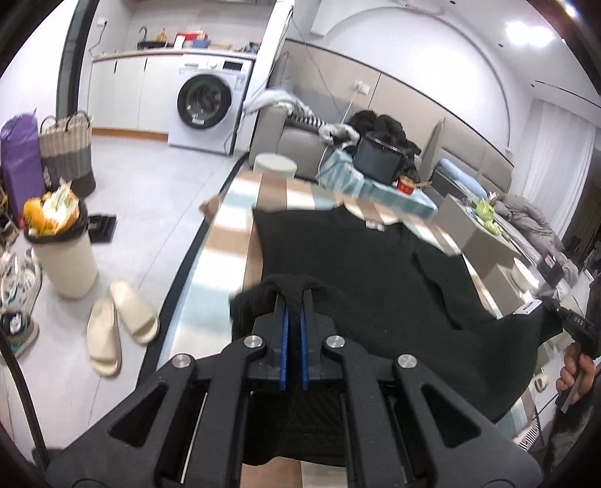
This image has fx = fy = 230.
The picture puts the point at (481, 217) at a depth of 1006 millimeters.
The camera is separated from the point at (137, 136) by 2152 millimeters.
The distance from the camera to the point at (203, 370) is 68 millimeters.
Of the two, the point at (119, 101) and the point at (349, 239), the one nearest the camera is the point at (349, 239).
